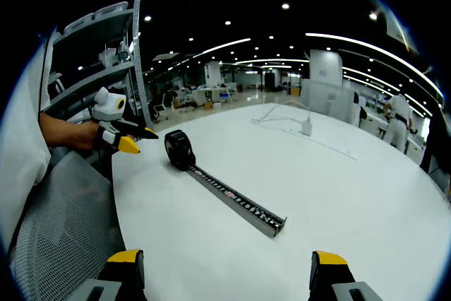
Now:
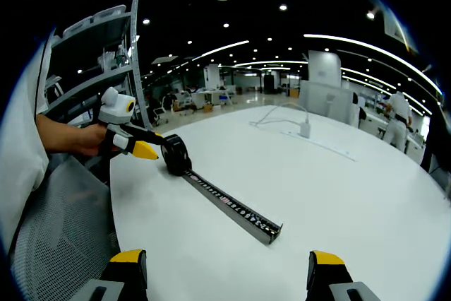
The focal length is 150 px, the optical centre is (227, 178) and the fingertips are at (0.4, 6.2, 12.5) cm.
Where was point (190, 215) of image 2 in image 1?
[195, 209]
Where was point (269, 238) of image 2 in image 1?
[274, 231]
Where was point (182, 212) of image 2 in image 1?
[187, 206]
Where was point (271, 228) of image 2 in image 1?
[275, 221]
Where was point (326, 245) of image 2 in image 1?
[329, 243]
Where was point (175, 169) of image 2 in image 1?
[179, 164]
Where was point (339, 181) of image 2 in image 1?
[340, 179]
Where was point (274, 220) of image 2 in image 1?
[278, 214]
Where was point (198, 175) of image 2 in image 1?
[202, 170]
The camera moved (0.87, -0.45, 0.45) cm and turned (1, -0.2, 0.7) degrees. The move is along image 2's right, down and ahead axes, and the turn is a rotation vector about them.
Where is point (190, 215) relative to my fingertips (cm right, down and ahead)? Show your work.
In image 1: (195, 209)
Lens distortion: small
Without the rotation = (195, 209) rotated by (-1, 0.2, -0.7) degrees = (196, 212)
Parallax in x = 196 − 190 = 6 px, too small to triangulate
Depth by eye ≈ 22.6 cm
Right of the camera ≈ -5.8 cm
Down from the camera ≈ 5.8 cm
From the fingertips = (right, down, depth) − fingertips = (-5.8, 5.8, 22.6) − (0.4, 6.2, 12.5) = (-6.2, -0.4, 10.1) cm
Between the fingers? no
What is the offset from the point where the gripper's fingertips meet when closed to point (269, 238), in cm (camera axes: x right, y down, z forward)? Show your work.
In image 1: (274, 231)
Lens distortion: small
Without the rotation = (274, 231) rotated by (-1, 0.2, -0.7) degrees = (276, 233)
Parallax in x = 276 − 269 = 7 px, too small to triangulate
Depth by eye ≈ 17.7 cm
Right of the camera ≈ 5.5 cm
Down from the camera ≈ 7.8 cm
From the fingertips = (right, down, depth) − fingertips = (5.5, 7.8, 17.7) − (0.4, 6.2, 12.5) = (5.1, 1.6, 5.2) cm
Between the fingers? no
